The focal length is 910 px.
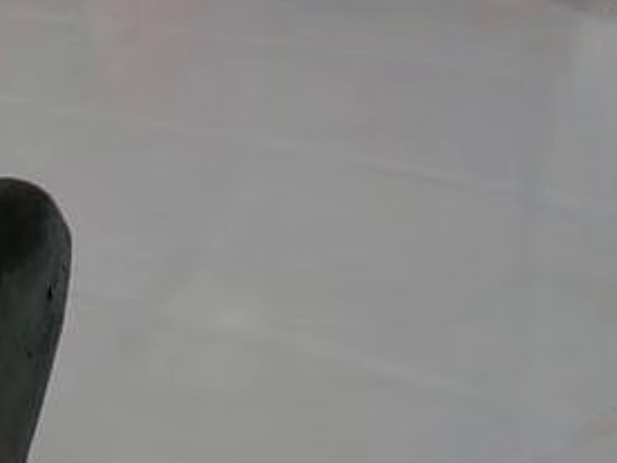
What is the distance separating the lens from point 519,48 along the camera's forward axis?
1.443ft

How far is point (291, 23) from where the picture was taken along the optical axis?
48.4 centimetres

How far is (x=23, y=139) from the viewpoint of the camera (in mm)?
369

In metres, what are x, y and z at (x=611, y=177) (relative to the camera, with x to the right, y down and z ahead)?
(0.109, -0.019, 0.327)

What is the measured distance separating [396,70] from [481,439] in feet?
0.78

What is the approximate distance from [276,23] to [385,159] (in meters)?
0.17

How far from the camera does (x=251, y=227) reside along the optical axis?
302mm

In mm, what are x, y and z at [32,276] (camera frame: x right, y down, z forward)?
(-27, 4, 90)

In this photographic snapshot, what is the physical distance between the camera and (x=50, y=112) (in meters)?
0.39

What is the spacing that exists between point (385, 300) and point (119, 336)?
7.6cm

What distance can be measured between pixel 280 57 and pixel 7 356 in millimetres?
372

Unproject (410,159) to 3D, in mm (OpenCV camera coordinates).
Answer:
(38, -27, 343)

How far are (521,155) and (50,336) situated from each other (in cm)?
27.2

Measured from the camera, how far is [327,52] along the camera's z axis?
0.44m

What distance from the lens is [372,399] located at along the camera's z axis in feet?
0.75

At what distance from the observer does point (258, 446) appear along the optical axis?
0.709 ft

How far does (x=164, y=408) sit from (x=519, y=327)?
0.10 metres

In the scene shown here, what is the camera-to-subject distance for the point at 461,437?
0.22m
